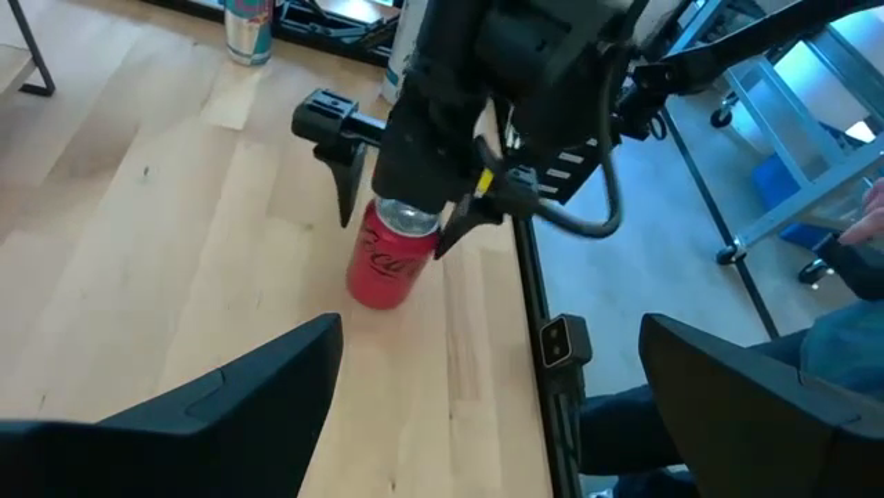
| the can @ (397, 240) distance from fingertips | 0.25 meters |
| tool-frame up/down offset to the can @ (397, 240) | down by 0.05 meters |
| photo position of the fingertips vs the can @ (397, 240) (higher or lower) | lower |
